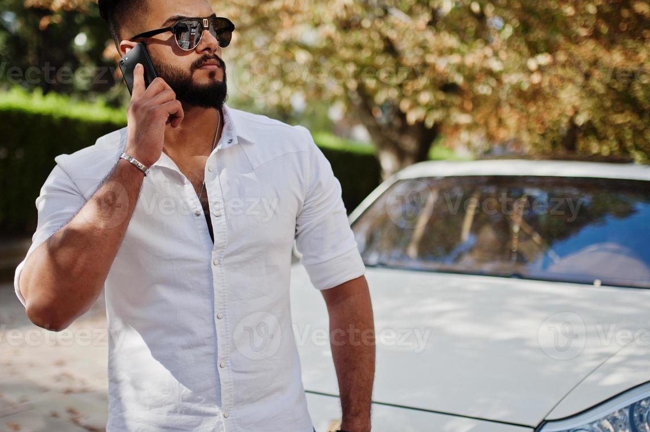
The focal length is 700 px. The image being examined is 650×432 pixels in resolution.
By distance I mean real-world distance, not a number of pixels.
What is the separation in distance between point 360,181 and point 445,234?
705 inches

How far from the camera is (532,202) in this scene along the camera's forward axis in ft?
13.1

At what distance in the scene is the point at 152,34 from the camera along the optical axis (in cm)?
185

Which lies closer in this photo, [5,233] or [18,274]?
[18,274]

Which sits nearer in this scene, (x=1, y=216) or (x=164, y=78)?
(x=164, y=78)

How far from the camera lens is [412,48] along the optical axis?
8758mm

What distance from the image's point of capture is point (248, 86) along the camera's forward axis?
11.1 m

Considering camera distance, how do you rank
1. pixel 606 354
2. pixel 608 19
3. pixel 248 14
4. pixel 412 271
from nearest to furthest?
pixel 606 354, pixel 412 271, pixel 608 19, pixel 248 14

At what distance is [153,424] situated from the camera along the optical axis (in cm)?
166

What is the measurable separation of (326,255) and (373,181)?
68.9 feet

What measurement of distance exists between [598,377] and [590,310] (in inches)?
24.4

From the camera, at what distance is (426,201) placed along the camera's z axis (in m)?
4.29

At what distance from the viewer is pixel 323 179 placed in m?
1.91

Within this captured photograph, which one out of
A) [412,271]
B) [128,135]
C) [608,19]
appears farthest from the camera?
[608,19]

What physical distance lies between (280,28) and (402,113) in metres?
2.66

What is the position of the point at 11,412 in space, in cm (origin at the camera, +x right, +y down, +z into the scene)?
(-208, 131, 455)

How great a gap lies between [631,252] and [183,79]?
8.82 feet

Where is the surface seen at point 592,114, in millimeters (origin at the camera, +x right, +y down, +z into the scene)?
(3585, -1354, 9536)

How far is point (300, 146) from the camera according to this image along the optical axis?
6.23 ft

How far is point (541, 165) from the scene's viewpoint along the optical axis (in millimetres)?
4312

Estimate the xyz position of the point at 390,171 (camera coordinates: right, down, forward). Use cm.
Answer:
(111, -76, 1197)

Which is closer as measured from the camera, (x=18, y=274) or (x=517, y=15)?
(x=18, y=274)

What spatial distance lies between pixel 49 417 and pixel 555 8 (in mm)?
6326
